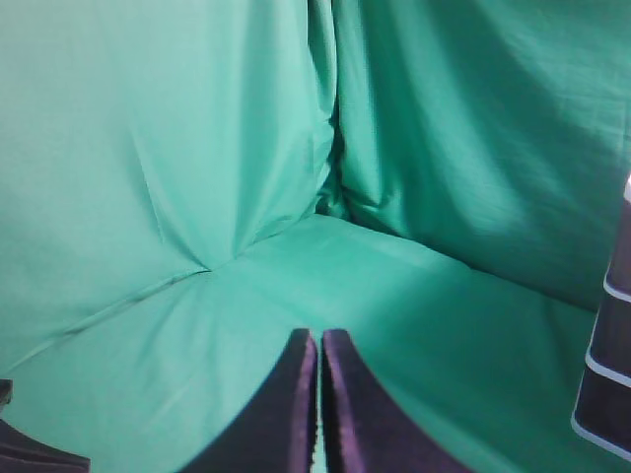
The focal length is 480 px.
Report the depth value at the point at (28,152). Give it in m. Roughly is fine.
Roughly 0.51 m
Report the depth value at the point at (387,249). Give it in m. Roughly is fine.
Roughly 0.80 m
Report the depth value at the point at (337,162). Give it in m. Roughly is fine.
Roughly 0.87 m
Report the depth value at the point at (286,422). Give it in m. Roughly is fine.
Roughly 0.07 m
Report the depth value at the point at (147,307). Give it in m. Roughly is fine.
Roughly 0.67 m
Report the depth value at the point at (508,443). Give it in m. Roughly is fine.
Roughly 0.51 m
